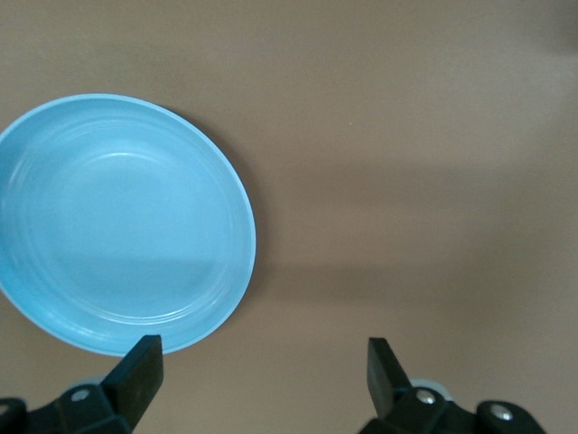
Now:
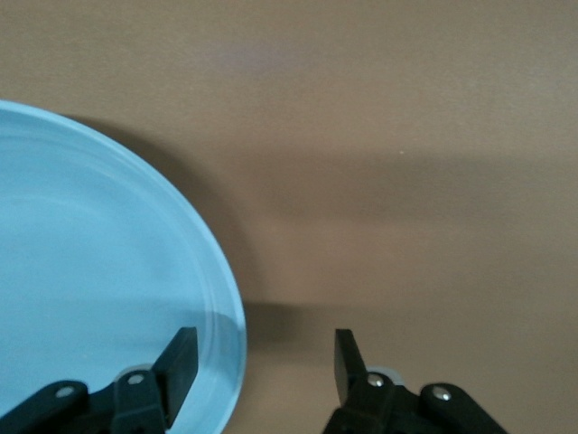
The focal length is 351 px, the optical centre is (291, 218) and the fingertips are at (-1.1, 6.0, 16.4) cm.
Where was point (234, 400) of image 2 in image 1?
[230, 312]
